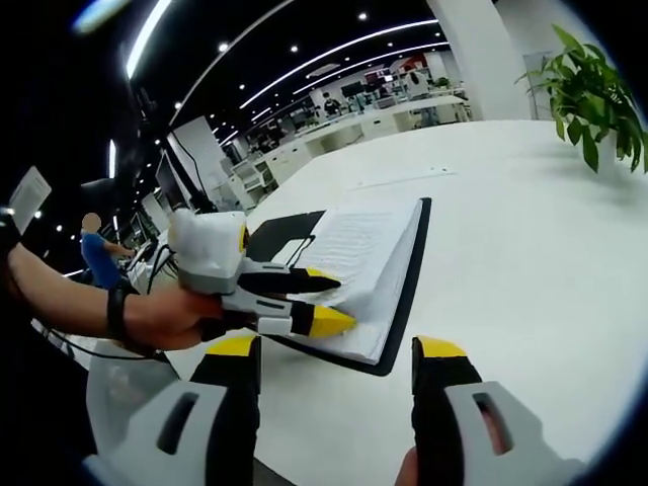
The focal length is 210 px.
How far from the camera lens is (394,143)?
2.597 ft

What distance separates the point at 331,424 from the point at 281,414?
0.059 meters

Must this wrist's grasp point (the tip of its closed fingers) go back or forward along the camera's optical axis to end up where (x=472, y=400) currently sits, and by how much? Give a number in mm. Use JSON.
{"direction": "back", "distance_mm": 79}

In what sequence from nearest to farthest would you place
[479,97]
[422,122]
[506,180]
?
[506,180] → [479,97] → [422,122]

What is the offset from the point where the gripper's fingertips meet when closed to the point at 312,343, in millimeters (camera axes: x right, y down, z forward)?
(-27, 48, 102)

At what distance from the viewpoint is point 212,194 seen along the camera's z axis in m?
3.704

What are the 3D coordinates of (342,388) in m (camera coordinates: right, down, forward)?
(0.010, 0.139, 0.179)

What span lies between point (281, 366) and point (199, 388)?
19.8 cm

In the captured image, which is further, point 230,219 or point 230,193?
point 230,193

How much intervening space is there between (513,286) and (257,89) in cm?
604.0

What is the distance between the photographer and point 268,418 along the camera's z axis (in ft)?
0.562

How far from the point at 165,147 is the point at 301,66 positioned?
5196 millimetres

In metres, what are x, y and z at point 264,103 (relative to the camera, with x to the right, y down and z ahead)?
(-1.757, -3.756, 4.462)

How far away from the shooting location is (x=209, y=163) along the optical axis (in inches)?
145.38

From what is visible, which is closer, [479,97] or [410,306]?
[410,306]

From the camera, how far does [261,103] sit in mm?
4433

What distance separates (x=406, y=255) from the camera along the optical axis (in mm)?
275

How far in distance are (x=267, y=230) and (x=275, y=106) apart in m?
5.575

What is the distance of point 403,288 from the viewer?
9.72 inches

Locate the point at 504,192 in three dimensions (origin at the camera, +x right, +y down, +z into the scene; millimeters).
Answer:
(314, -100, 287)

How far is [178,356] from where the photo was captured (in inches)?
12.00

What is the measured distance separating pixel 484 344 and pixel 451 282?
88 mm

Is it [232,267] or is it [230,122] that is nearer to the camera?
[232,267]

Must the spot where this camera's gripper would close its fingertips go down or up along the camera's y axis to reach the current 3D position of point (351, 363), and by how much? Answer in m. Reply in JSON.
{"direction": "down", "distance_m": 0.058}

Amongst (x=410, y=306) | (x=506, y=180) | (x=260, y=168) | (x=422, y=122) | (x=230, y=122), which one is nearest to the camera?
(x=410, y=306)

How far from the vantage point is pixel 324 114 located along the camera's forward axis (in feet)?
15.420

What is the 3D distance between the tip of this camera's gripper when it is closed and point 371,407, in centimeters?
9.3
